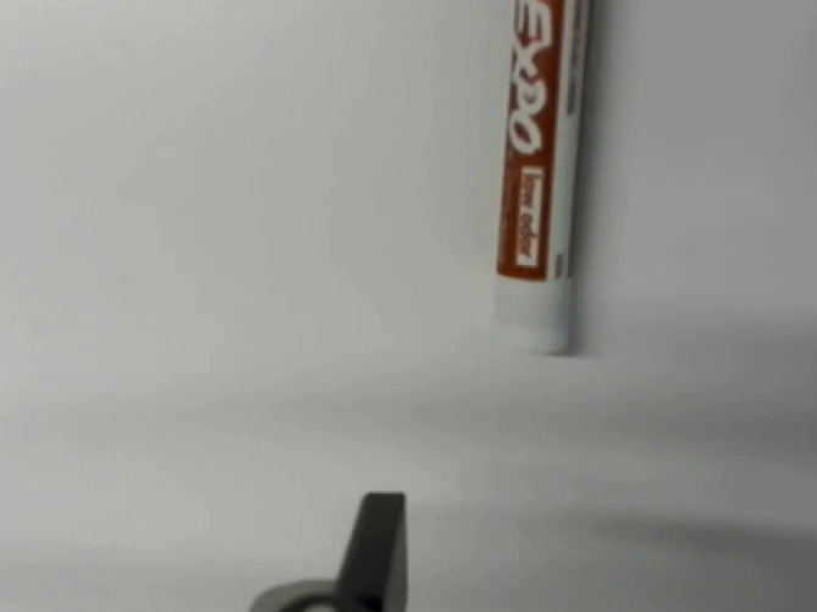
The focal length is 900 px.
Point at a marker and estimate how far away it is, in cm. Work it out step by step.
Position in the image: (533, 307)
Edges: (504, 163), (576, 167)
Size in pixels = sqrt((576 - 504)^2 + (167 - 163)^2) = 72 px
Actual size: about 1.7 cm
Depth = focal length * actual size / size in pixels = 900 * 1.7 / 72 = 21.2 cm
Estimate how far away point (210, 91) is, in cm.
20.6
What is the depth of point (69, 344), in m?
0.229
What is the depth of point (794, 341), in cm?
22.3
